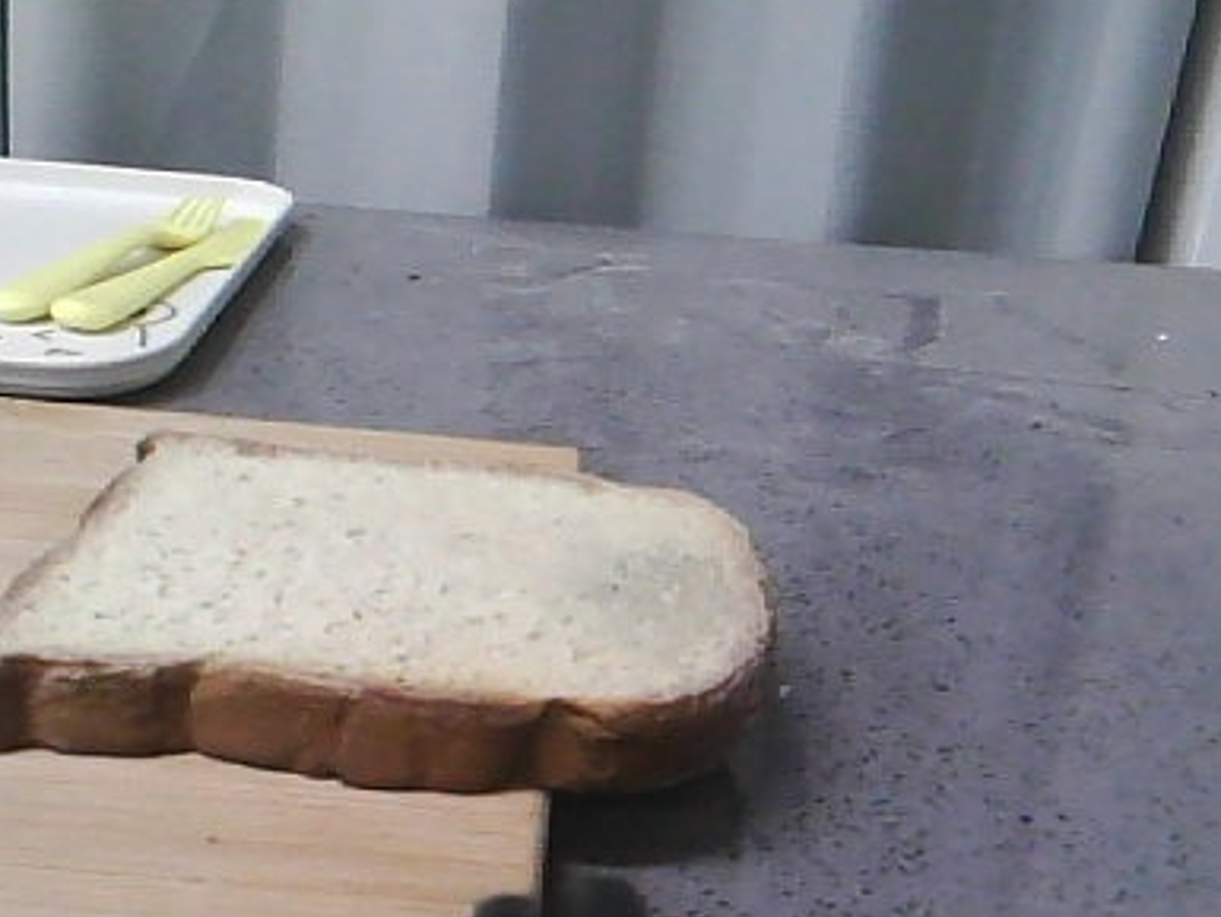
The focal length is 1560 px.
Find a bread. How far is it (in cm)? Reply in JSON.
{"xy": [280, 607], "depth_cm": 28.2}
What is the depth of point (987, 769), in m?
0.311
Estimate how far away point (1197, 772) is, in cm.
31.5
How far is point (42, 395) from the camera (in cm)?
45.9
